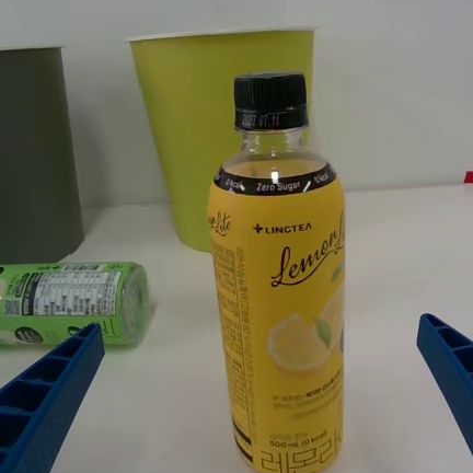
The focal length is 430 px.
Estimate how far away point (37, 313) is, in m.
0.316
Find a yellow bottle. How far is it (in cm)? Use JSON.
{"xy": [278, 288], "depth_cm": 18.1}
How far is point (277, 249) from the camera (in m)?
0.174
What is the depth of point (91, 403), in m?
0.289
